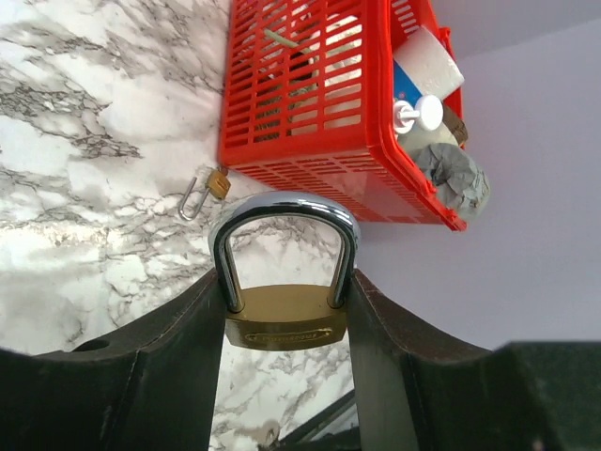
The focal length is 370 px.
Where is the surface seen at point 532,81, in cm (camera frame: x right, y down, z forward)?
(45.2, -29.3, 71.6)

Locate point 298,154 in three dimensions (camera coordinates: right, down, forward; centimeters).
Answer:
(-0.5, -8.0, 39.1)

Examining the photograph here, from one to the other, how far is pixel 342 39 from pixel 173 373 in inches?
14.33

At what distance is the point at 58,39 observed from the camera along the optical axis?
12.41 inches

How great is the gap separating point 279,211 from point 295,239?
500 millimetres

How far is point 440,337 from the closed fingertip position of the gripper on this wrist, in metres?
0.079

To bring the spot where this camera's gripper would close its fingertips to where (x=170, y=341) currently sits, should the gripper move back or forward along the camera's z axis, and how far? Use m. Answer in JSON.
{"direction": "back", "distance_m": 0.069}

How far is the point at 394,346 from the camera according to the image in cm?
7.3

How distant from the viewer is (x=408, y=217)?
64.7 cm

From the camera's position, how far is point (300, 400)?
0.606m

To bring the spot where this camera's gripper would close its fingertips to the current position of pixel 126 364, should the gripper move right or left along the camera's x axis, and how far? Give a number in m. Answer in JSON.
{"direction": "left", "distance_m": 0.023}

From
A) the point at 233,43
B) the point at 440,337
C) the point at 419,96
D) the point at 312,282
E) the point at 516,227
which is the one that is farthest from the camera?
the point at 516,227

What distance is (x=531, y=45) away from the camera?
28.44 inches

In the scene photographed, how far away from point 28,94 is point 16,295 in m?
0.160

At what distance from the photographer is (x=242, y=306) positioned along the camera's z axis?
15.1cm

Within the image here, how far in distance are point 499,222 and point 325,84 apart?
0.527 metres

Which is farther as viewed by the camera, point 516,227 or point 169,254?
point 516,227

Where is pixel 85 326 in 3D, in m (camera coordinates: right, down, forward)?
(-0.191, 0.085, 0.321)

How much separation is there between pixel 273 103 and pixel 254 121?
33 millimetres

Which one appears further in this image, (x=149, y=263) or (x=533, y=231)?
(x=533, y=231)

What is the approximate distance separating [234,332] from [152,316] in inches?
2.37

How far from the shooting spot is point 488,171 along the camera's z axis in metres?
0.746

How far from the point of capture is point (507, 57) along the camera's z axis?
74.3 cm

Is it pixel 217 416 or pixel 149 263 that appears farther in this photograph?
pixel 217 416

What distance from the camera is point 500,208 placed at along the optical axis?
0.730 meters

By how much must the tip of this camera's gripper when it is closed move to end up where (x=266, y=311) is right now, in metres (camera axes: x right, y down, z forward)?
(-0.009, 0.015, 0.003)

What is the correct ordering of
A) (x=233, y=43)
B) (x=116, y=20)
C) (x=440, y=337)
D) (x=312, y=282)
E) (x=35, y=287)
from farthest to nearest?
(x=312, y=282) > (x=233, y=43) > (x=116, y=20) > (x=35, y=287) > (x=440, y=337)
